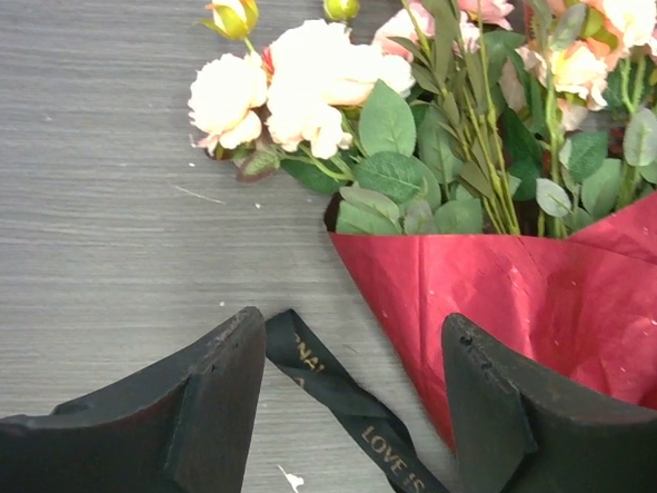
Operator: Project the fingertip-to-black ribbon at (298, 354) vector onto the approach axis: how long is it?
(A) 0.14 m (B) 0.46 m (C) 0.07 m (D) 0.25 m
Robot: C
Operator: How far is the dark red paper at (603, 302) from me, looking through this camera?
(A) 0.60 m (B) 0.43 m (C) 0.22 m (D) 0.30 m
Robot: D
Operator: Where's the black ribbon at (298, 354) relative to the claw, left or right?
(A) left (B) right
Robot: A
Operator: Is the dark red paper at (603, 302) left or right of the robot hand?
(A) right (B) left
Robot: A
